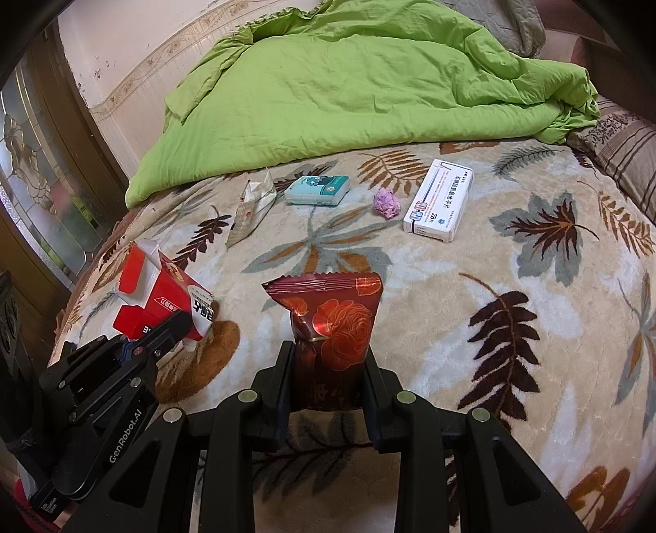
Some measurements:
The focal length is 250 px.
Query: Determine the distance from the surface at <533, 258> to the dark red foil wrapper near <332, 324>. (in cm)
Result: The actual distance between the surface at <533, 258> and the dark red foil wrapper near <332, 324> is close to 21.2 centimetres.
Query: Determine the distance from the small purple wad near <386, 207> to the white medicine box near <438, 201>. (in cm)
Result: The actual distance between the small purple wad near <386, 207> and the white medicine box near <438, 201> is close to 5.7 centimetres.
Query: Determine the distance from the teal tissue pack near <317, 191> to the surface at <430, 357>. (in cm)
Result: The actual distance between the teal tissue pack near <317, 191> and the surface at <430, 357> is close to 23.3 centimetres.
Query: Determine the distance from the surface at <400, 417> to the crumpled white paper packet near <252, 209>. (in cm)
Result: The actual distance between the surface at <400, 417> and the crumpled white paper packet near <252, 209> is close to 30.5 centimetres.
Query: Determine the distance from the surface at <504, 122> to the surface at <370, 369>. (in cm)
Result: The actual distance between the surface at <504, 122> and the surface at <370, 369> is close to 50.2 centimetres.
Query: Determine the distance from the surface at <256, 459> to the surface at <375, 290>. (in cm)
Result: The actual distance between the surface at <256, 459> and the surface at <375, 290> is close to 13.5 centimetres.
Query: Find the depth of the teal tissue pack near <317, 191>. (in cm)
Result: In camera coordinates, the teal tissue pack near <317, 191> has a depth of 29.9 centimetres.
